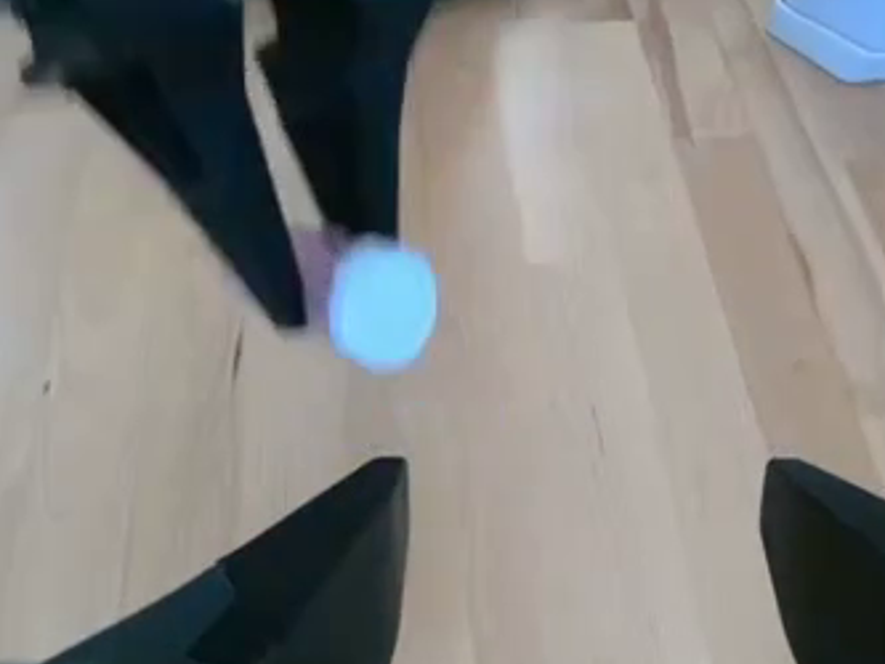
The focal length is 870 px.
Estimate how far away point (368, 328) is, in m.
0.189
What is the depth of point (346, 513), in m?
0.090
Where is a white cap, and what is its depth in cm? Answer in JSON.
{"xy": [384, 301], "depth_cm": 18.8}
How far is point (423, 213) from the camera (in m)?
0.461
